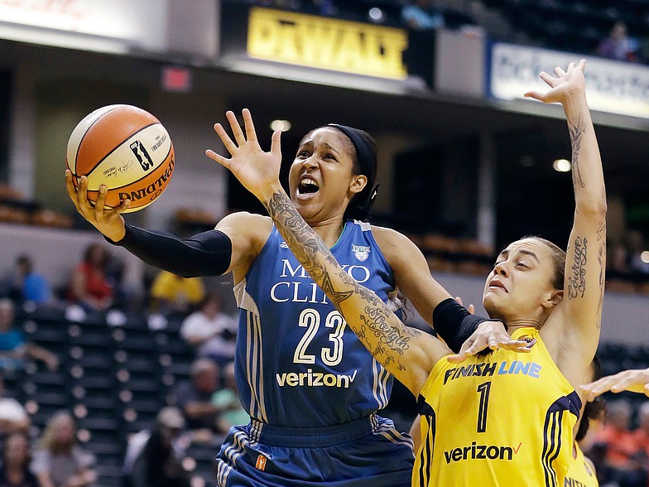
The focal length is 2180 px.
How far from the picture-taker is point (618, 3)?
39.2 meters

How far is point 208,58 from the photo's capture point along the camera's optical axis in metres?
28.1

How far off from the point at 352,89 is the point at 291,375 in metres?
22.8

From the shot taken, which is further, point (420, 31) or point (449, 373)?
point (420, 31)

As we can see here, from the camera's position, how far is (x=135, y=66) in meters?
28.1

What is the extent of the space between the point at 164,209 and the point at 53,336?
8614 millimetres

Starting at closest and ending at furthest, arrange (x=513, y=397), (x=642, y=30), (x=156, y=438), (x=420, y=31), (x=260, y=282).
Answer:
(x=513, y=397) < (x=260, y=282) < (x=156, y=438) < (x=420, y=31) < (x=642, y=30)

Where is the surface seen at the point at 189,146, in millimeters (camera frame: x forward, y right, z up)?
(31283, -1934, 1398)

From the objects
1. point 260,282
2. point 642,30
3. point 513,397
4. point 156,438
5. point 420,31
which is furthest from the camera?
point 642,30

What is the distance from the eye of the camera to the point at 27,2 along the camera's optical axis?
84.2 ft

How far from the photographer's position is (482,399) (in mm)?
6464

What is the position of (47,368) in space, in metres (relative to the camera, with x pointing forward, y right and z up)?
(20.92, -2.66, -1.21)

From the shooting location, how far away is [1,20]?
25.3 m

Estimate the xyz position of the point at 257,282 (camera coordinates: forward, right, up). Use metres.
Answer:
(7.70, -0.24, -0.14)

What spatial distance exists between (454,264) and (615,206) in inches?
514

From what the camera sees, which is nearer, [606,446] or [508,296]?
[508,296]

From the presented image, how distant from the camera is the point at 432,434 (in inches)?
263

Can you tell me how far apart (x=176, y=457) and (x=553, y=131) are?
19.2 meters

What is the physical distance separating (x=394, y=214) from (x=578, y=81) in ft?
93.7

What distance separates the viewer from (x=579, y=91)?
680cm

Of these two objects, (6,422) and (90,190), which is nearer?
(90,190)

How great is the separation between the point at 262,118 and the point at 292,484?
27.4 metres

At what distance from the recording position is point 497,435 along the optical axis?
20.8ft
